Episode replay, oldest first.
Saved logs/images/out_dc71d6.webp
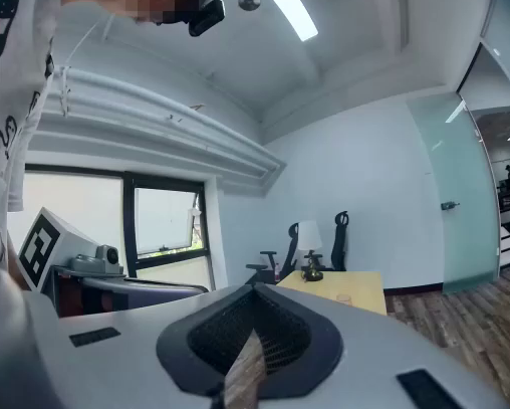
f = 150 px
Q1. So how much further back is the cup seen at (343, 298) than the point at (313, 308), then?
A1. About 52 cm.

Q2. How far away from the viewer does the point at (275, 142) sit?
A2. About 245 cm.

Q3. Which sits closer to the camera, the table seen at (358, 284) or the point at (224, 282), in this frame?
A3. The table seen at (358, 284).

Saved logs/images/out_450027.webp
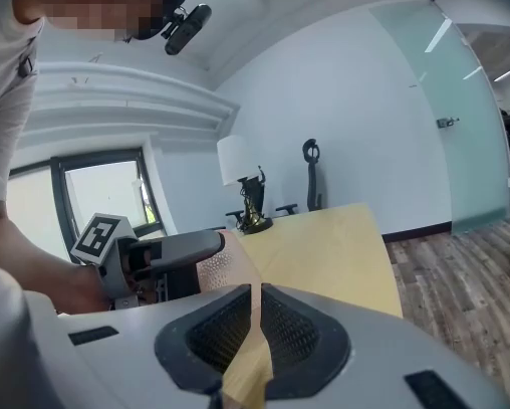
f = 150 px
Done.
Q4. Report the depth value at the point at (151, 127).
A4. About 133 cm.

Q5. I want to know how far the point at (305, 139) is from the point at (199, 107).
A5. About 124 cm.

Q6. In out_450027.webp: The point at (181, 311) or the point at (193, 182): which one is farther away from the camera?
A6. The point at (193, 182).

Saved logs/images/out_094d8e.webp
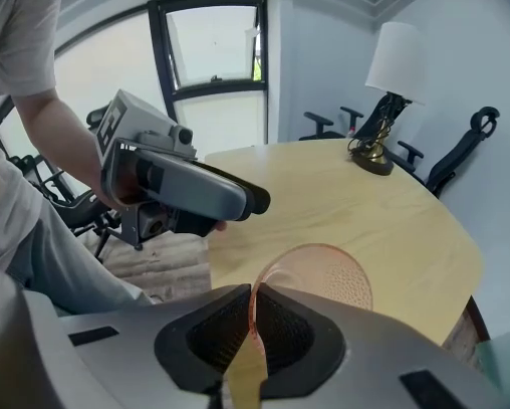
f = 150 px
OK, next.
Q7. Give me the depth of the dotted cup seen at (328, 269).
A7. About 12 cm.

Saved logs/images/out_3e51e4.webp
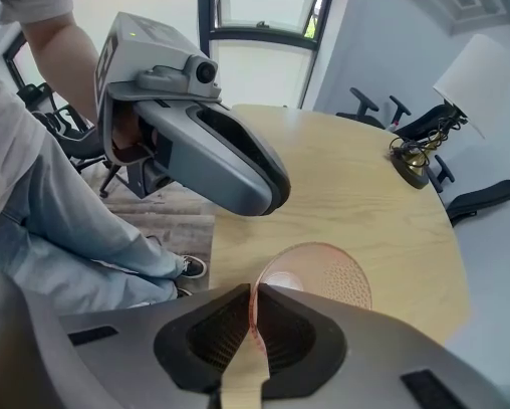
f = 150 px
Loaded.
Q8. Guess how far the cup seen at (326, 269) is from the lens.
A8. About 12 cm.

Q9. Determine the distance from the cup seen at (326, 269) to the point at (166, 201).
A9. About 114 cm.

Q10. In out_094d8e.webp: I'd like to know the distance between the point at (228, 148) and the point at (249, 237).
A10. About 153 cm.

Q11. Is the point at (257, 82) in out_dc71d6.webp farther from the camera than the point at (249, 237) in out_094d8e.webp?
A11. Yes.

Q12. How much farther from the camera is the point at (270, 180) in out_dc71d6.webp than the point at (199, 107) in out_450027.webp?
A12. 95 cm.

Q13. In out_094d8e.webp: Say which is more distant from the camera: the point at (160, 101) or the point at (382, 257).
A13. The point at (160, 101).

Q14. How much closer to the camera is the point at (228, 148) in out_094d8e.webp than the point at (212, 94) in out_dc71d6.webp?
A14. 34 cm.

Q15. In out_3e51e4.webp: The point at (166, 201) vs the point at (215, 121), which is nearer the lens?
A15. The point at (215, 121).

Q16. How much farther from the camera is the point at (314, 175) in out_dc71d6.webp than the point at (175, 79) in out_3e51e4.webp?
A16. 192 cm.

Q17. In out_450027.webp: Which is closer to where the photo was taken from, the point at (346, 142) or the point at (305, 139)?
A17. The point at (346, 142).

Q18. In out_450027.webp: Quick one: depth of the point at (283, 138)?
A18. About 156 cm.

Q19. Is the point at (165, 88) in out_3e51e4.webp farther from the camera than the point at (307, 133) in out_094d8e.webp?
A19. No.

